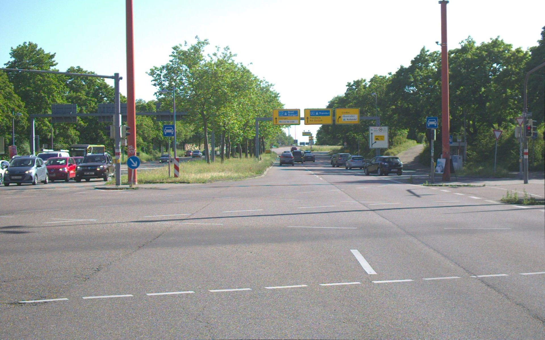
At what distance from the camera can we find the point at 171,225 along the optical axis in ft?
67.1

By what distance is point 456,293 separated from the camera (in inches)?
431

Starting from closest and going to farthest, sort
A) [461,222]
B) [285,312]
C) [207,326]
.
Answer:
1. [207,326]
2. [285,312]
3. [461,222]

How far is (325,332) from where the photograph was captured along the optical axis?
861 centimetres

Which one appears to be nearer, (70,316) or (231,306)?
(70,316)

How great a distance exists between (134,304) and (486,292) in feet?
13.1

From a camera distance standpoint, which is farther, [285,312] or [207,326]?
[285,312]

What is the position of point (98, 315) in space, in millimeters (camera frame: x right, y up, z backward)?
(-1666, -1434, -9400)

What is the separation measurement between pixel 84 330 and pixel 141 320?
66 cm

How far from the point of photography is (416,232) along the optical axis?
1924 cm

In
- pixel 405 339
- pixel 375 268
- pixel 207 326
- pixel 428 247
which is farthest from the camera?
pixel 428 247

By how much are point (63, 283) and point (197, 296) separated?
1.94m

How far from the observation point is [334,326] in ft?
29.1

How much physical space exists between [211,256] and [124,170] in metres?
35.9

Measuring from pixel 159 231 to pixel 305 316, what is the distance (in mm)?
9790

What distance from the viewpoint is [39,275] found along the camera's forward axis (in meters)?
12.4

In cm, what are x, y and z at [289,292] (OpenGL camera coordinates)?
(22, -143, -1110)

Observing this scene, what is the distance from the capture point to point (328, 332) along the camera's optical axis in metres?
8.55

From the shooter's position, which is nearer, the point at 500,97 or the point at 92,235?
the point at 92,235

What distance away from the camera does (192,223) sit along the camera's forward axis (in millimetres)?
21194

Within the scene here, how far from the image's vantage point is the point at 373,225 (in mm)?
20601

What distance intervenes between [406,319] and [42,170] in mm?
43593

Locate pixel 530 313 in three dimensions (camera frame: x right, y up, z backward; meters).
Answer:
(2.59, -1.46, -9.69)
